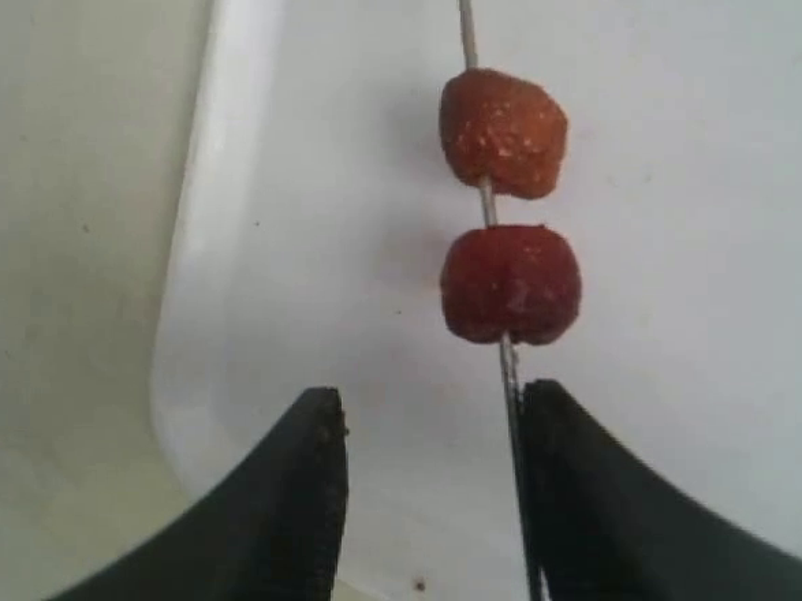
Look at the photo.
which way to nudge the arm for the tray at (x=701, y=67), left or right It's right for the tray.
How far must the jaws travel forward to reach the level of the tray? 3.8 cm from the fingertips.
In the wrist camera image, what side-to-side and up-down translation aligns the tool tip with the thin metal skewer at (x=515, y=410)? Approximately 1.4 cm to the right and 0.8 cm up.
According to the camera on the gripper, do we move up or down to point at the tray? Go up to aim at the tray.
